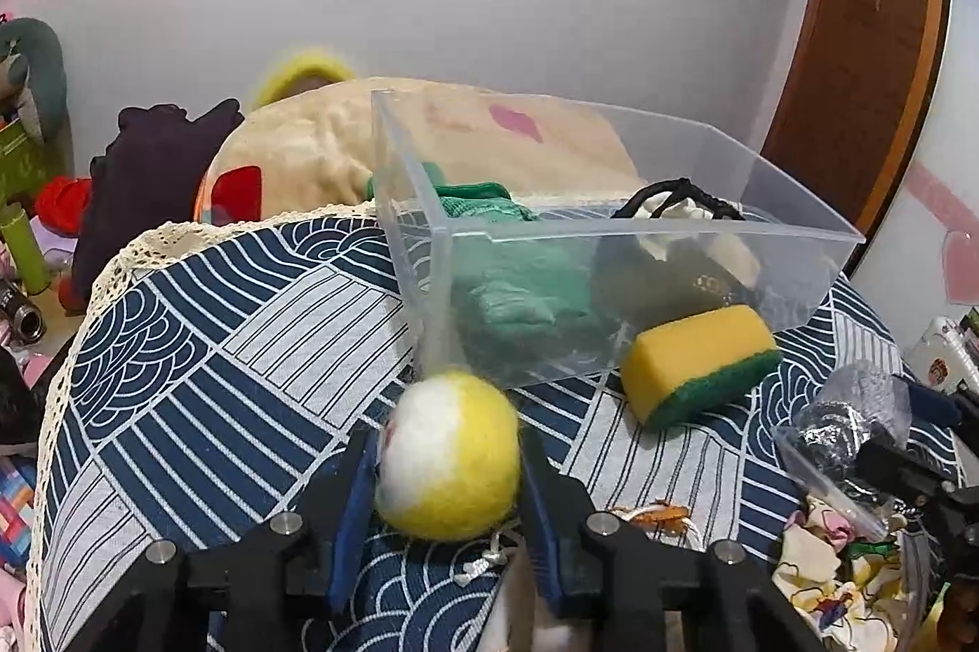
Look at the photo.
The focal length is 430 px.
1. If this picture were projected onto a translucent screen, which side would the yellow-green sponge be on for someone watching from behind it: left or right?
left
2. Should a gripper that must stay clear of the yellow-green sponge avoid moving left from the yellow ball, as seen by the camera?
no
